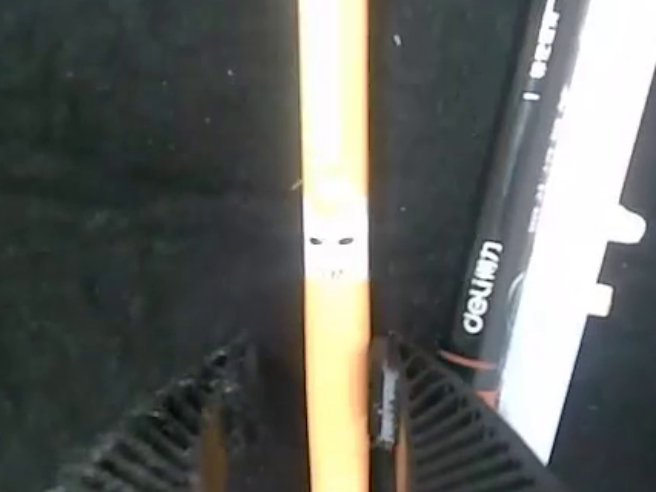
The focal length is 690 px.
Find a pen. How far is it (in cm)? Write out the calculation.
Position in the image: (335, 220)
Opposite edges: (304, 270), (368, 270)
Apparent span = 368 - 304 = 64 px
True span ≈ 1.2 cm
Depth = focal length * true span / apparent span = 690 * 1.2 / 64 = 12.9 cm
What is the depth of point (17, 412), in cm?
13.8
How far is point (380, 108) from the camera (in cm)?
12.3
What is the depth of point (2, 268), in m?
0.131
